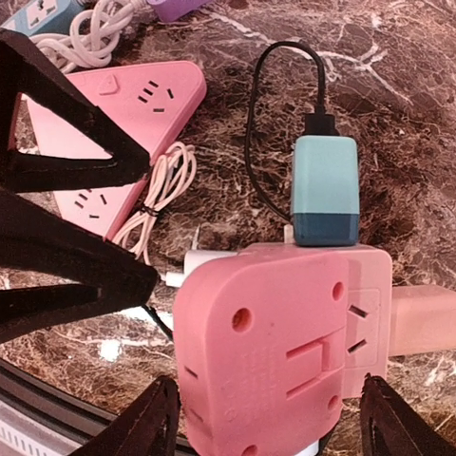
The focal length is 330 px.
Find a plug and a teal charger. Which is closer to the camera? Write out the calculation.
Plug: pixel (41, 16), depth ≈ 19.9 cm
Teal charger: pixel (326, 208), depth ≈ 12.6 cm
Comparison: 12.6 < 19.9
Answer: teal charger
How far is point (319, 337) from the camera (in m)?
0.099
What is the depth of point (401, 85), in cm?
22.4
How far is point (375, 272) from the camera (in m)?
0.112
